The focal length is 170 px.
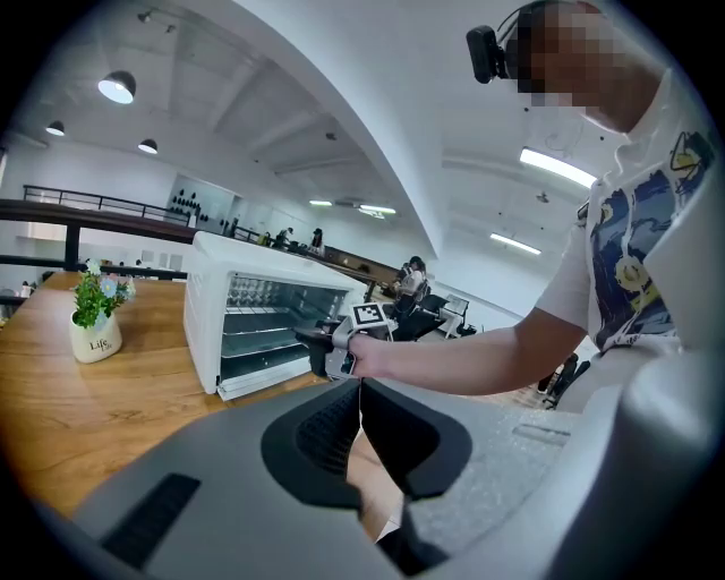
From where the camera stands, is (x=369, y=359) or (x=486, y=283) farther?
(x=486, y=283)

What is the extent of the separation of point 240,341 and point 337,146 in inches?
158.03

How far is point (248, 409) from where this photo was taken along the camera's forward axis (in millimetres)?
60

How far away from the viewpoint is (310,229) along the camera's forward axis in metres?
5.562

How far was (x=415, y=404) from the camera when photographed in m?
0.069

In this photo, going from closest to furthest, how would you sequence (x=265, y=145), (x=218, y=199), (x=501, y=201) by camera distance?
(x=501, y=201) → (x=265, y=145) → (x=218, y=199)

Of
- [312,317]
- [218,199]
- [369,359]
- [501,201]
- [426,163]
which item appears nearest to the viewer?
[369,359]

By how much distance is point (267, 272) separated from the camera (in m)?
0.256

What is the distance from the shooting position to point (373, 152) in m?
1.425

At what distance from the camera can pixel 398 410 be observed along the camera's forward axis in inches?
2.75

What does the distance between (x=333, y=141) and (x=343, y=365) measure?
397.0cm

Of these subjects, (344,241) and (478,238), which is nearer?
(478,238)

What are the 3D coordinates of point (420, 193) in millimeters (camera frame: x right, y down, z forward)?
(947, -1556, 2388)

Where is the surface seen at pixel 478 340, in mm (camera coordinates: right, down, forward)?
(192, 79, 241)

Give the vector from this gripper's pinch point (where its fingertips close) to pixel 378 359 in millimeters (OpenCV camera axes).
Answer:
(22, 60, 162)

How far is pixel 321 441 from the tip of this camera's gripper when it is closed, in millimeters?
56

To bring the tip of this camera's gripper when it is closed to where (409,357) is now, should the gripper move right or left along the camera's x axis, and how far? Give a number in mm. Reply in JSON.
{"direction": "right", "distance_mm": 71}

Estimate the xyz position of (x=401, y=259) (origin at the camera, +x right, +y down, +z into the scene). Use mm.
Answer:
(1252, -975, 5087)

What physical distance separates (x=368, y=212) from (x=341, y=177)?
4.708 feet

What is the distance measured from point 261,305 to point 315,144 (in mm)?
4030

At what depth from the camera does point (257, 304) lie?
51.4 centimetres

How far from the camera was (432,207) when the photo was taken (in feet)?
9.904

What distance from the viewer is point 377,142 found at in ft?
4.198

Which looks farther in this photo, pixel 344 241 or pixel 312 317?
pixel 344 241

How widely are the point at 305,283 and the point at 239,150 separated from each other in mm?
5847

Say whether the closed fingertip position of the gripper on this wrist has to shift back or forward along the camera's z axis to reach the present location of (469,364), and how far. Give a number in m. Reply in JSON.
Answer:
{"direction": "forward", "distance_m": 0.117}

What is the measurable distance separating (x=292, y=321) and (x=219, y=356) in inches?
12.69
